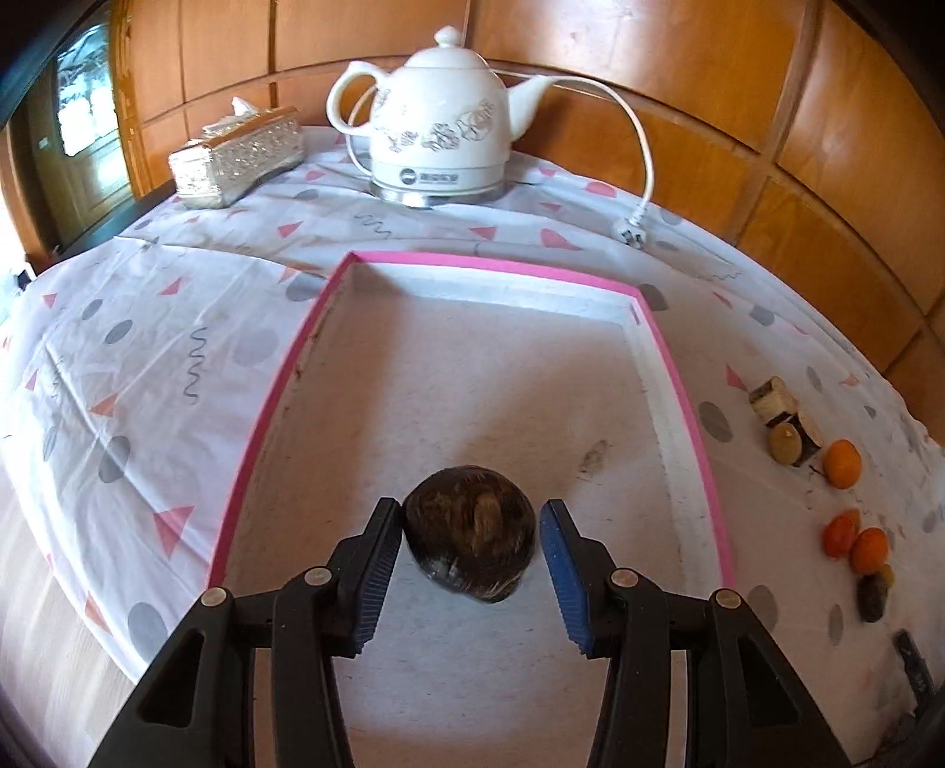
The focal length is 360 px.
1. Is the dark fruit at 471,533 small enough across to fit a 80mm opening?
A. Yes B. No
A
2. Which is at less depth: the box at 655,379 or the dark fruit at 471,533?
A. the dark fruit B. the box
A
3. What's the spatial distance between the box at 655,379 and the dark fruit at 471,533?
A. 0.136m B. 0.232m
A
